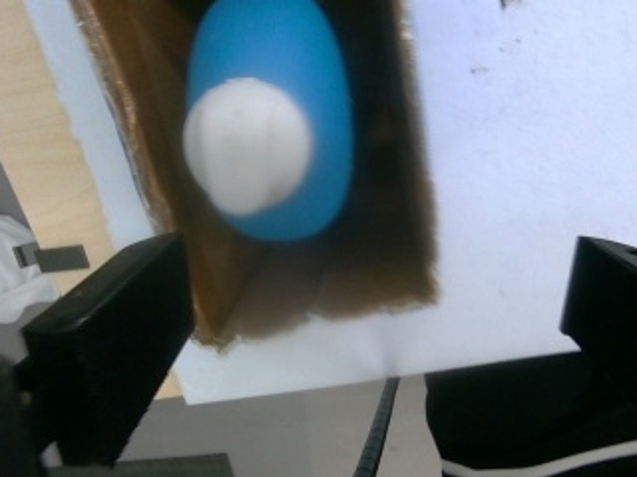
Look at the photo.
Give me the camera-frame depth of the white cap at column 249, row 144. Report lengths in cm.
10.4

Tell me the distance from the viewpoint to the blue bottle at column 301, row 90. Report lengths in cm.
12.1

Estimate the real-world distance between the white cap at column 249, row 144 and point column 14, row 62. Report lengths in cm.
31.7

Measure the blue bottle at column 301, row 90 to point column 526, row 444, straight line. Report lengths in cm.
48.8

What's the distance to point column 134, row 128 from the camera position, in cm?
14.8

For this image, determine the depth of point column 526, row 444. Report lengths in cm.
45.9

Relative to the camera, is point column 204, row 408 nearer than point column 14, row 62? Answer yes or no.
No.

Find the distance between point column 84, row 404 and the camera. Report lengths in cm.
6.8

